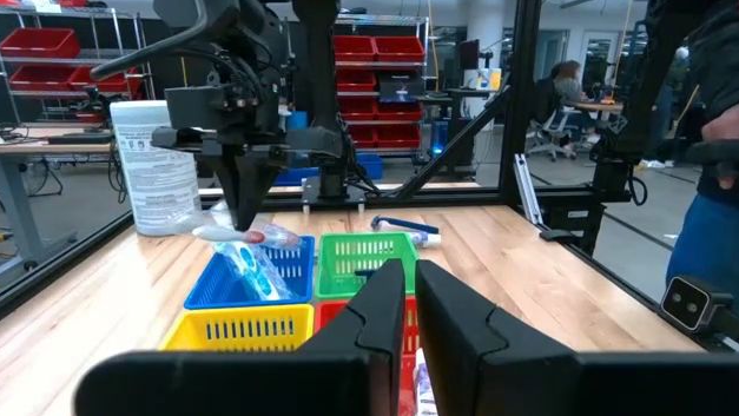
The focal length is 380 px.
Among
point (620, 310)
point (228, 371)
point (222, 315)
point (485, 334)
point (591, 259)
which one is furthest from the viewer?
point (591, 259)

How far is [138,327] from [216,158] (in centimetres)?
20.3

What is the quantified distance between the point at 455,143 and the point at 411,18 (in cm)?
372.8

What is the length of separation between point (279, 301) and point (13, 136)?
2.50 m

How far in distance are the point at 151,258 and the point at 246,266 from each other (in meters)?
0.24

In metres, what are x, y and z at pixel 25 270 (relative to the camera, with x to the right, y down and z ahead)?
(-2.075, 0.377, 2.306)

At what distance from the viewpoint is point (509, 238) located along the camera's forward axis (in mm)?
626

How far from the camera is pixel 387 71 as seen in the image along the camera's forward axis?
3.88 metres

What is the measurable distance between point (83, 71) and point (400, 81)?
117.58 inches

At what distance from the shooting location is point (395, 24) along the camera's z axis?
3.98 meters

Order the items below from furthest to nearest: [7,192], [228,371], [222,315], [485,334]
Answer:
[7,192], [222,315], [485,334], [228,371]

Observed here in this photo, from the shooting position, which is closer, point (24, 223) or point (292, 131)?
point (292, 131)

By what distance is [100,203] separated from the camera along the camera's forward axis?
10.927 feet

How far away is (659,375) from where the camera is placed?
34mm

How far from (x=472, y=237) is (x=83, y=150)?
75.65 inches

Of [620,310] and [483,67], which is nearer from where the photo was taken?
[620,310]

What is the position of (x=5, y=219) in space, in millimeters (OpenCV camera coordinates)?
(-2508, 82, 2644)

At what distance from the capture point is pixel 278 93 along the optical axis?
0.36m

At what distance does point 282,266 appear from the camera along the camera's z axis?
0.48 metres

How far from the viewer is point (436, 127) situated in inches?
150.86

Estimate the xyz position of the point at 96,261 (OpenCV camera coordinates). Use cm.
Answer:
(-39.3, 7.6, 54.8)

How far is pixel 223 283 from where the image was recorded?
407 millimetres

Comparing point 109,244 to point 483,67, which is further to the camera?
point 483,67
